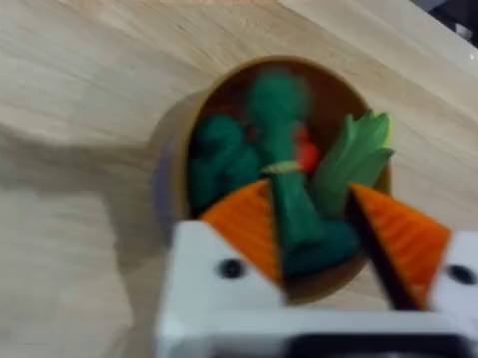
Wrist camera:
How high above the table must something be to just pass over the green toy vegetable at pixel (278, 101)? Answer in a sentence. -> Measured up from the table, the highest point of the green toy vegetable at pixel (278, 101) is at 10.3 centimeters.
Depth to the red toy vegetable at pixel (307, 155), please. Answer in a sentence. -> Along the camera's viewing axis, the red toy vegetable at pixel (307, 155) is 23.5 centimeters out.
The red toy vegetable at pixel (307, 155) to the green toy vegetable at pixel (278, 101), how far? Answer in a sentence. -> From the red toy vegetable at pixel (307, 155) to the green toy vegetable at pixel (278, 101) it is 4.9 centimeters.
